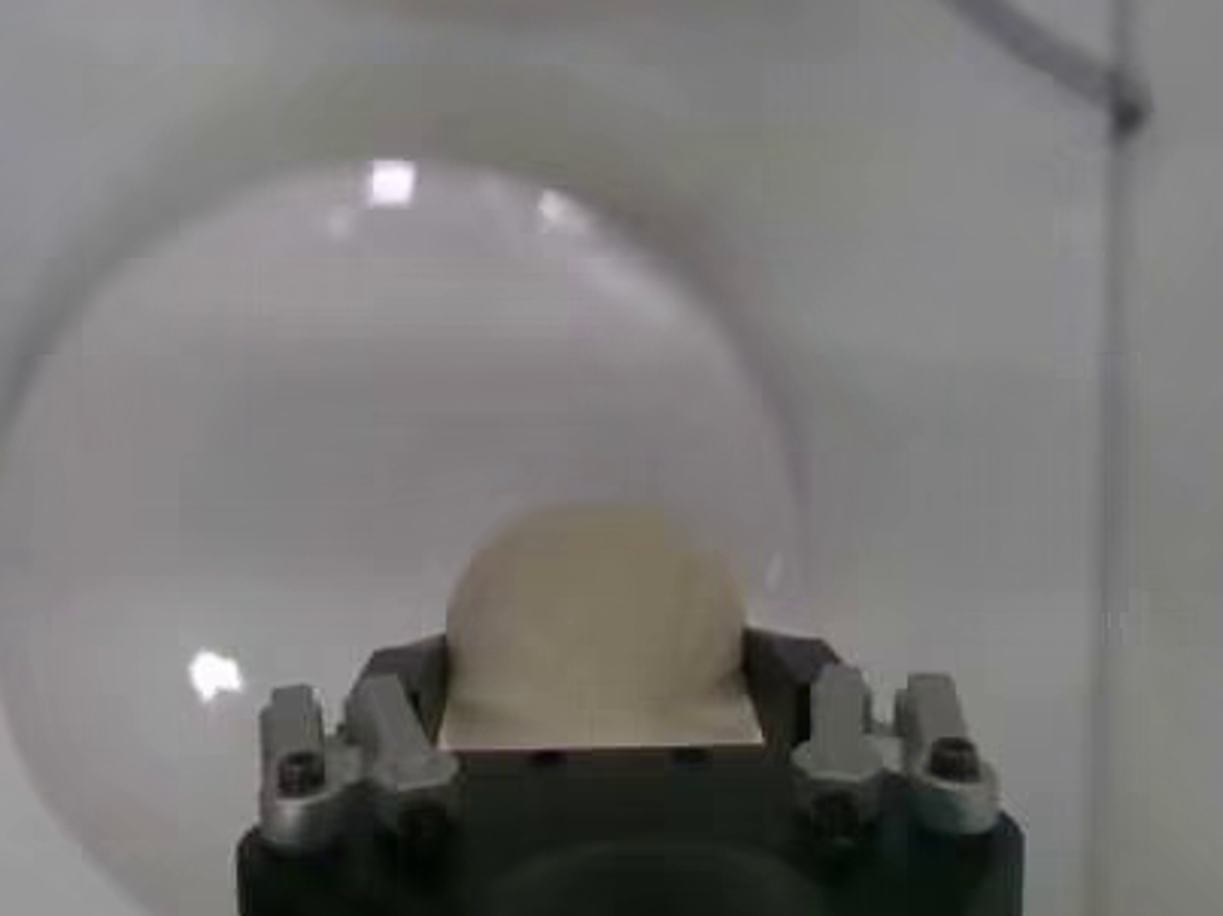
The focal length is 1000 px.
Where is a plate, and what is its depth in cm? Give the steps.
Position in the image: (207, 541)
Edge pixels: (10, 714), (681, 277)
Apparent span = √((681 − 10)² + (714 − 277)²) = 801 px
Physical span ≈ 31.5 cm
Distance = focal length × physical span ÷ apparent span = 1000 × 31.5 ÷ 801 = 39.3 cm
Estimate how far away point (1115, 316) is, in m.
0.47
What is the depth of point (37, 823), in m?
0.39
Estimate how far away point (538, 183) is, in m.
0.43
